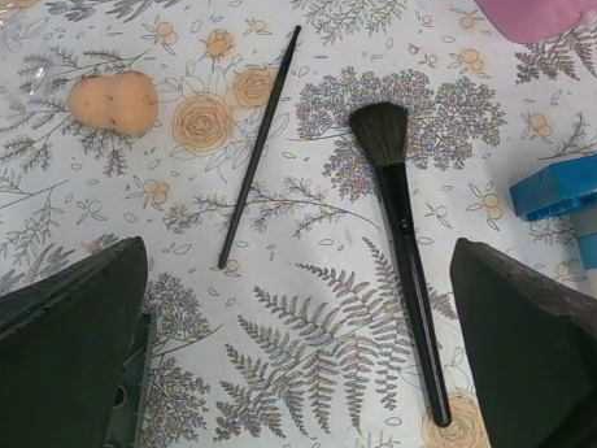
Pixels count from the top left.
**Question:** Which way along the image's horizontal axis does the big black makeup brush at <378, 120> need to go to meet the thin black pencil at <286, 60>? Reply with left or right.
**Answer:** left

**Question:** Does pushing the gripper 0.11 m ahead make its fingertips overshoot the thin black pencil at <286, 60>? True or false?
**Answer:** false

